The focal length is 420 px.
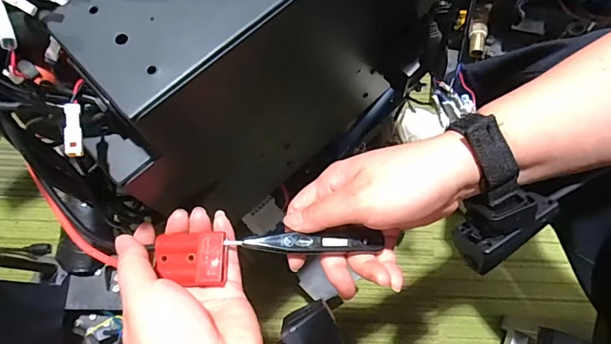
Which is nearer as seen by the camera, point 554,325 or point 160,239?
point 160,239

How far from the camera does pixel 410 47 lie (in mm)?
481

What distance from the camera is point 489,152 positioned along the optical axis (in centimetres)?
25.4

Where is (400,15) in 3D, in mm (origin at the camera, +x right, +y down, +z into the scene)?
(104, -172, 457)

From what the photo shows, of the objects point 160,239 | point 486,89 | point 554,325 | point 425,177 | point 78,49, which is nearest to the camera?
point 78,49

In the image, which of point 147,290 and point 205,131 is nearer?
point 147,290

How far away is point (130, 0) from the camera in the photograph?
222mm

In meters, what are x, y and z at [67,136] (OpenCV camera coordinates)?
(-0.118, -0.017, 0.205)

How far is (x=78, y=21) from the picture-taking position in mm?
217

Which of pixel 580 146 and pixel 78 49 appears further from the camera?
pixel 580 146

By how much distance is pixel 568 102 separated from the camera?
26.5 cm

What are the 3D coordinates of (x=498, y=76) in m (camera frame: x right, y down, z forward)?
(0.212, -0.105, 0.457)

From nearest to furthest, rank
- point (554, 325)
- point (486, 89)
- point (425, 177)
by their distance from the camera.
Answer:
1. point (425, 177)
2. point (486, 89)
3. point (554, 325)

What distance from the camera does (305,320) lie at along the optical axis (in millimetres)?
230

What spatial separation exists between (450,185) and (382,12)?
27.5 cm

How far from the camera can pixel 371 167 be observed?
0.262 meters

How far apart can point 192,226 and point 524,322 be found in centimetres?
69.4

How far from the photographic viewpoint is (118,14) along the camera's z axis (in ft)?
0.715

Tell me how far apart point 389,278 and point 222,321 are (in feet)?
0.362

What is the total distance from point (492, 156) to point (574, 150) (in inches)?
2.53

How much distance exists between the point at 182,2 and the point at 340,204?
5.83 inches

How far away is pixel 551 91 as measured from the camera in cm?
26.9

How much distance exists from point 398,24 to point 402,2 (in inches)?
1.19
